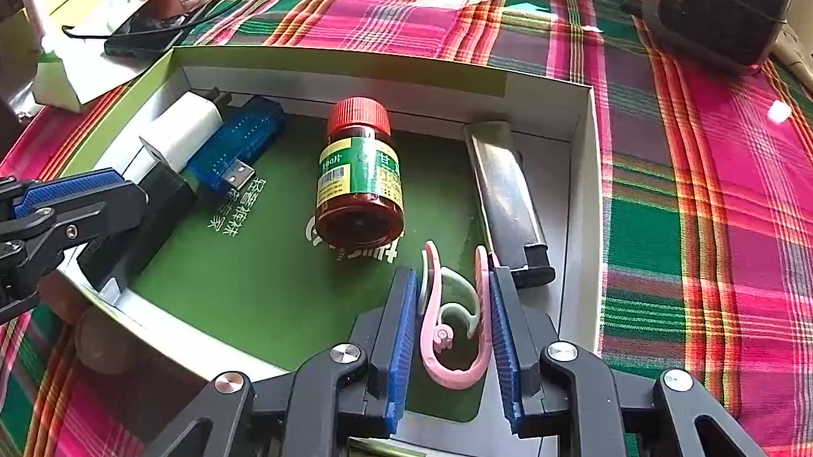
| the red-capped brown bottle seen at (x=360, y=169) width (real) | 3 cm |
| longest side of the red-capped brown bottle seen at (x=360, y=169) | 6 cm |
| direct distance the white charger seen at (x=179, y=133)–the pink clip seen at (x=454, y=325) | 16 cm |
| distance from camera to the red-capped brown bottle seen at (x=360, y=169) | 13 cm |
